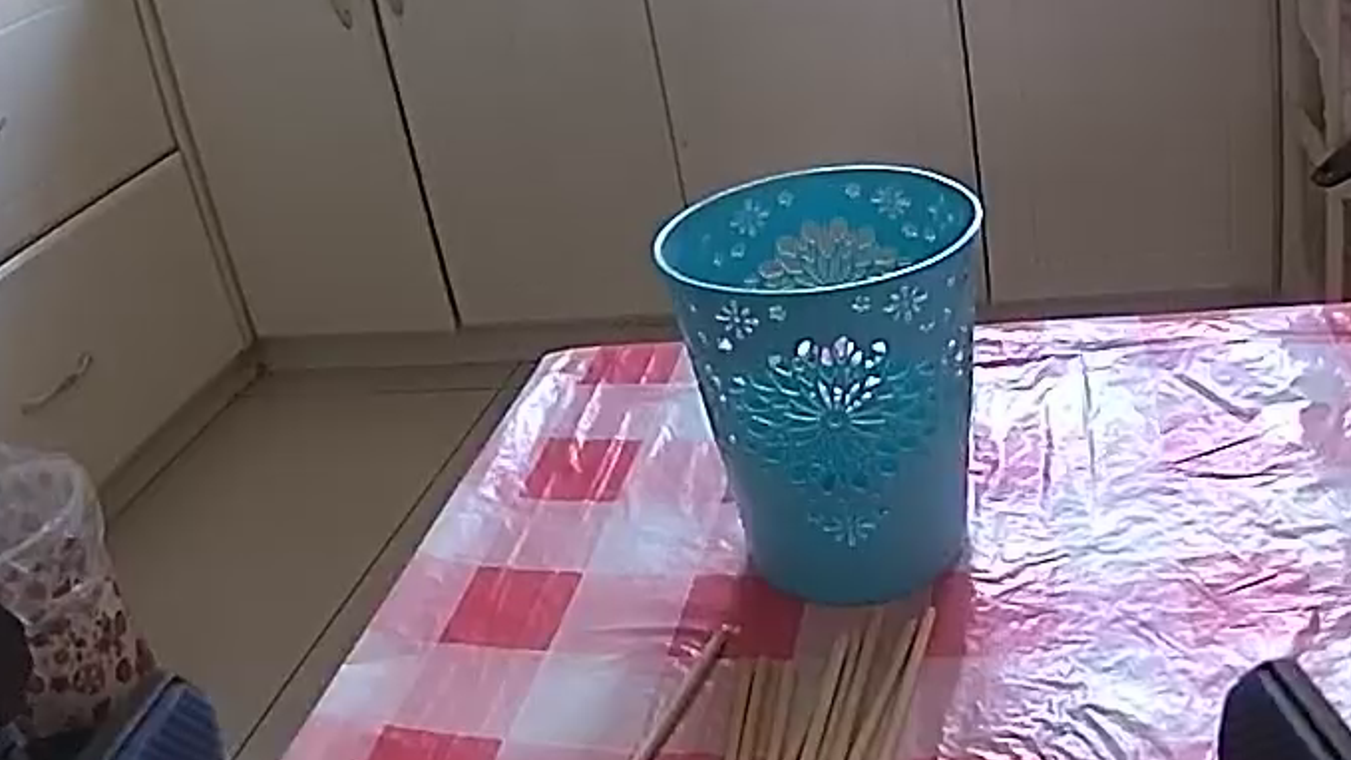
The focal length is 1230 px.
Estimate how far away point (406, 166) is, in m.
1.60
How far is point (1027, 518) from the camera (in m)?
0.55
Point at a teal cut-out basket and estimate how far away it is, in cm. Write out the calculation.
Position in the image: (792, 253)
Edges: (801, 597), (821, 169)
Size in the image = √((821 − 801)² + (597 − 169)²) = 428 px
Physical size ≈ 19.0 cm
Depth = focal length × physical size ÷ size in the image = 1230 × 19.0 ÷ 428 = 54.6 cm
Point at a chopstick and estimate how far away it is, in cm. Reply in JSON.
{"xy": [715, 647], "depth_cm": 50.6}
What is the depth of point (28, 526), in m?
1.09
